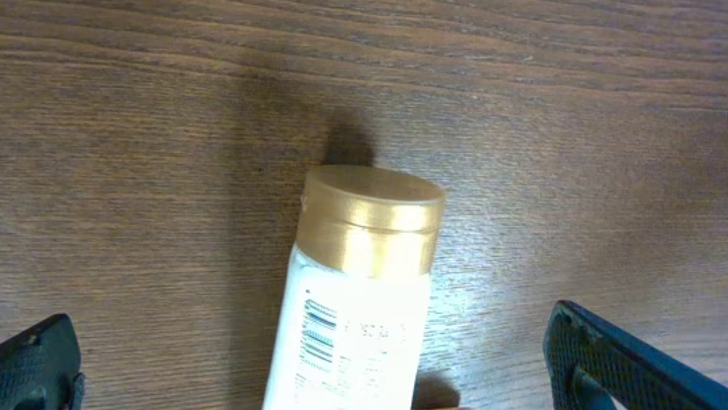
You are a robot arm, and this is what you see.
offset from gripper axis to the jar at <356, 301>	1 inch to the right, 1 inch down
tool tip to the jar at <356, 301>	2 inches
